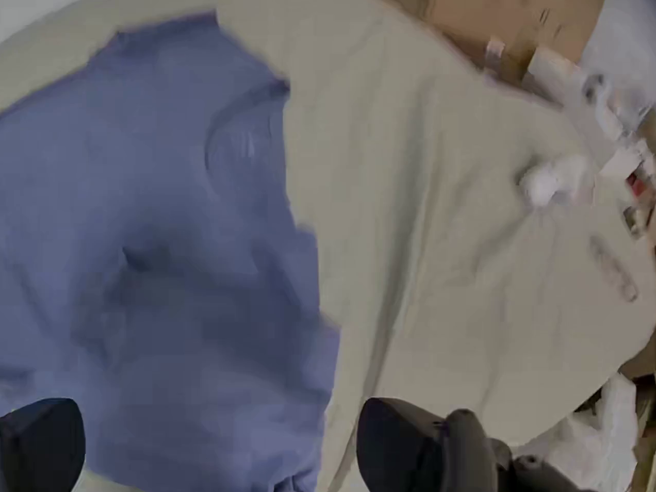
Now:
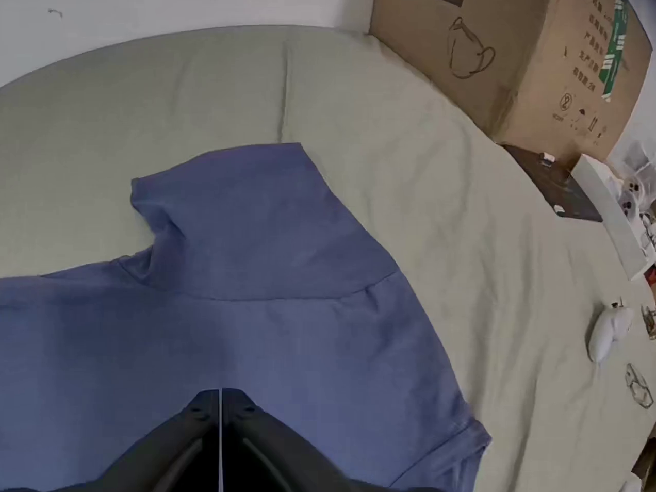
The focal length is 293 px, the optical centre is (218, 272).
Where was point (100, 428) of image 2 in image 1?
[51, 211]
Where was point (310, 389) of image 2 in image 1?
[180, 158]
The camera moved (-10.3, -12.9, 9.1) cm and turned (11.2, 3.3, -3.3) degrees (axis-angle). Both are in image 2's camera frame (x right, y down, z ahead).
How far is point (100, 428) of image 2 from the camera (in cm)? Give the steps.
Same point in image 1: (51, 211)
Lens distortion: too large to triangulate
Depth by eye ≈ 17.4 cm
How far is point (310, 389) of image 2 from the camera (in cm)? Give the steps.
Same point in image 1: (180, 158)
Lens distortion: too large to triangulate
Depth by eye ≈ 17.2 cm
